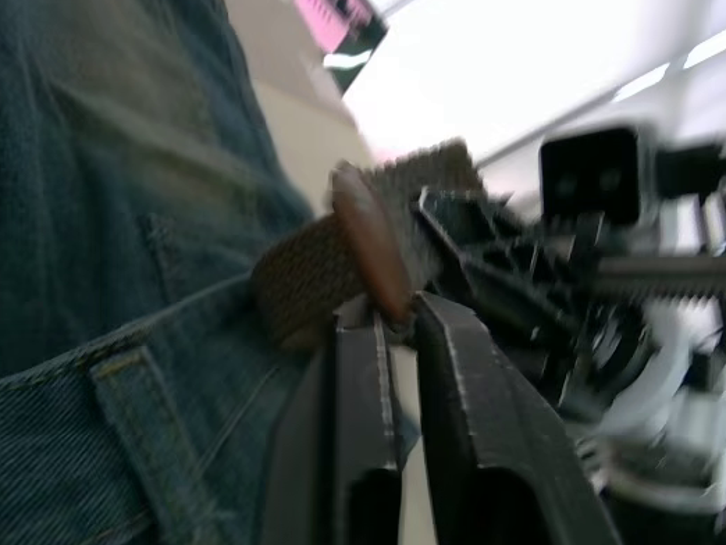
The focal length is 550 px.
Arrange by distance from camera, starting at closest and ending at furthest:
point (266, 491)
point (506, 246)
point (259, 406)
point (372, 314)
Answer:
point (266, 491)
point (372, 314)
point (506, 246)
point (259, 406)

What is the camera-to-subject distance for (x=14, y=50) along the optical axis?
0.175 meters

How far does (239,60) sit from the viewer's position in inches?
15.43

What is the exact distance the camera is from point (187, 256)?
0.712ft

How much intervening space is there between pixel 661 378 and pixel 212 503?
0.495 ft

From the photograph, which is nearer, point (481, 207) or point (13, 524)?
point (13, 524)

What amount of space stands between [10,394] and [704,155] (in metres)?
0.230

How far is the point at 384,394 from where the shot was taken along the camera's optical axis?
70 mm

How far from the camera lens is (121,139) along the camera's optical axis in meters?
0.217

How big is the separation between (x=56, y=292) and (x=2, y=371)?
3.1 centimetres

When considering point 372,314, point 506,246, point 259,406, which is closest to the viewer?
point 372,314

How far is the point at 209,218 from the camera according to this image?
0.825 feet

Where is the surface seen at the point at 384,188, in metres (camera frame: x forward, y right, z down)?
(0.128, 0.005, -0.019)

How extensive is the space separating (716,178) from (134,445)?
21.0cm

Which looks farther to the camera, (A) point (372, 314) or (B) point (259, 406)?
(B) point (259, 406)

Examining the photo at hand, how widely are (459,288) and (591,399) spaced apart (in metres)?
0.079

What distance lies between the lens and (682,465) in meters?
0.236

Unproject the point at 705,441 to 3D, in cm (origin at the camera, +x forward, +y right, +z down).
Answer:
(23.1, 14.6, 7.2)

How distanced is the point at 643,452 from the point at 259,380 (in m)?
0.171

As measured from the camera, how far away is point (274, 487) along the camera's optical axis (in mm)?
62

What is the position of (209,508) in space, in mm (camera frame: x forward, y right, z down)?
(138, -39, 60)

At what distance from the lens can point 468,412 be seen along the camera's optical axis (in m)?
0.066
